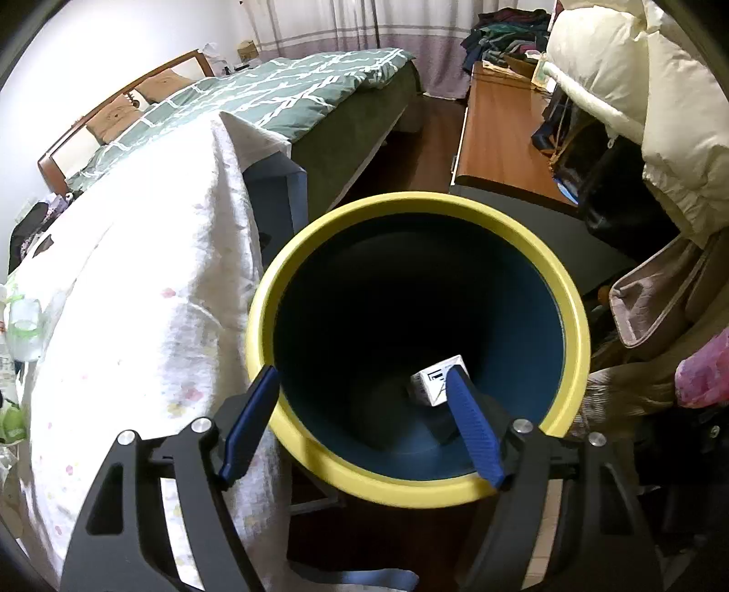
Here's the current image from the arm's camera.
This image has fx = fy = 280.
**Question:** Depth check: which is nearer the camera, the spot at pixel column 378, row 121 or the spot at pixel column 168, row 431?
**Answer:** The spot at pixel column 168, row 431 is nearer.

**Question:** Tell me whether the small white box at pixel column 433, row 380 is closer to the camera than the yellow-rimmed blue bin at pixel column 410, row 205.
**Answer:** No

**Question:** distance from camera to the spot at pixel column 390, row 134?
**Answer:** Somewhere near 179.1 centimetres.

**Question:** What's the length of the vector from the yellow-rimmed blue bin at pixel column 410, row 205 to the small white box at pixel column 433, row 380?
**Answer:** I get 17.0 centimetres.

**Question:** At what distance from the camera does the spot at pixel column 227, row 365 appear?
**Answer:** Somewhere near 15.2 centimetres.

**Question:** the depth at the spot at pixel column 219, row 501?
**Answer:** 4.9 centimetres from the camera.

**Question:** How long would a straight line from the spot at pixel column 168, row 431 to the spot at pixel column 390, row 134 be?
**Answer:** I get 213.6 centimetres.

